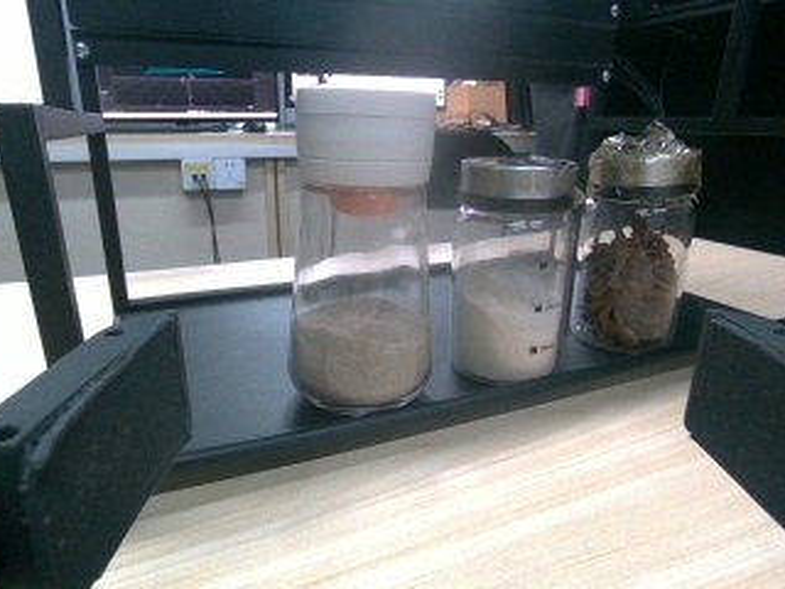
### Between the claim that the white-capped jar seen at 361,246 is further left than the foil-topped jar seen at 639,241 and the claim that the foil-topped jar seen at 639,241 is further left than the white-capped jar seen at 361,246, which is correct, the first claim or the second claim?
the first claim

### To nest the foil-topped jar seen at 639,241 onto the white-capped jar seen at 361,246, which horizontal direction must the foil-topped jar seen at 639,241 move as the camera sees it: right or left?
left

### Does the white-capped jar seen at 361,246 fall short of being as close to the camera as the foil-topped jar seen at 639,241?
no

